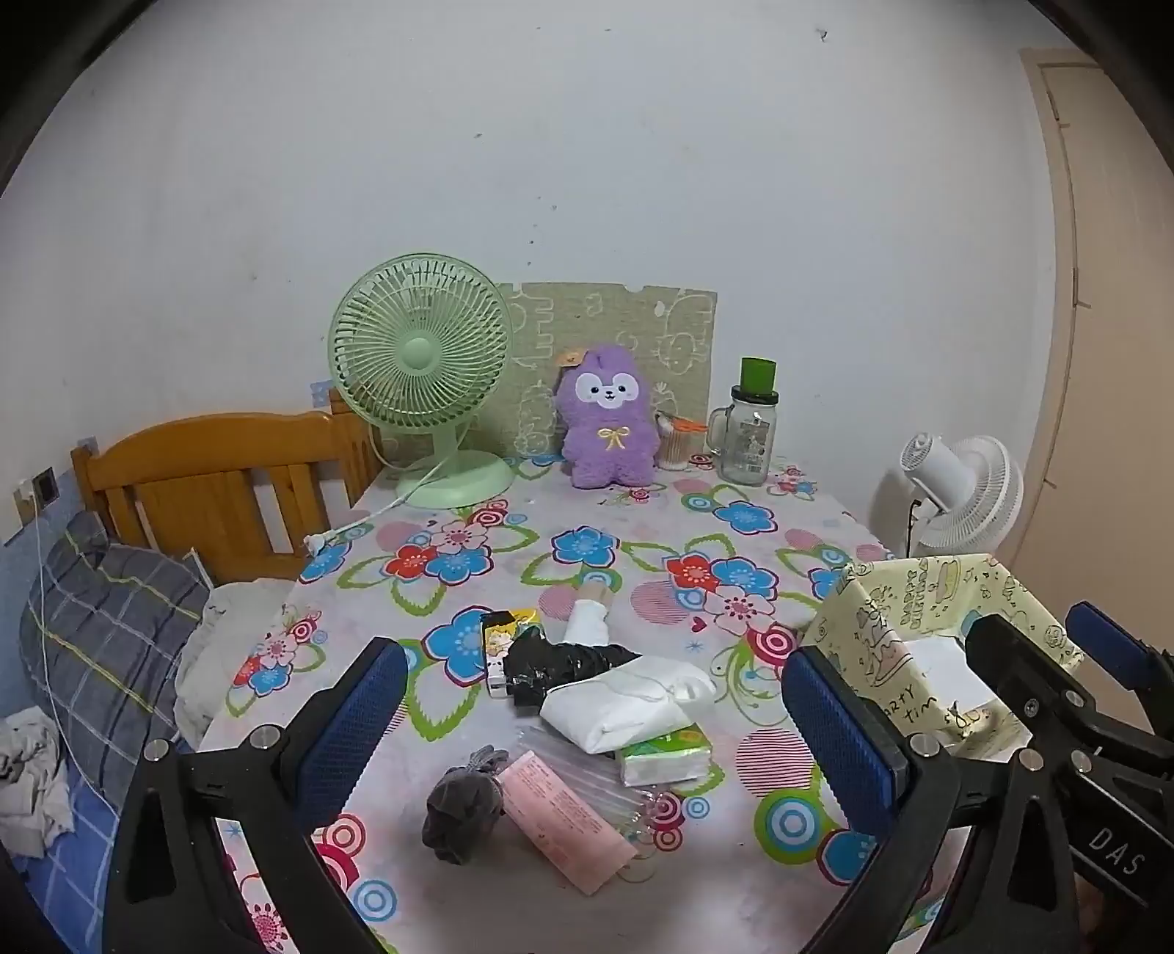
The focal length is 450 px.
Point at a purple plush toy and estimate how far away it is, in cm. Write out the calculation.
Location: (601, 398)
Endpoints: (566, 423), (650, 411)
Size in the image = √((650 - 566)² + (423 - 411)²) = 85 px
True size ≈ 12.2 cm
Distance = focal length × true size / size in the image = 450 × 12.2 / 85 = 64.6 cm
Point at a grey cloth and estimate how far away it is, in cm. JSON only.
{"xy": [467, 806], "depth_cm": 18.6}
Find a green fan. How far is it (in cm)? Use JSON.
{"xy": [417, 349], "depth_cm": 43.7}
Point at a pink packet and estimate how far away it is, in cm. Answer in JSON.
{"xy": [556, 820], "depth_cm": 21.2}
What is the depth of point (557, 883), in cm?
18.7
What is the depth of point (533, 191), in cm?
55.9
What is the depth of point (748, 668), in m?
0.339
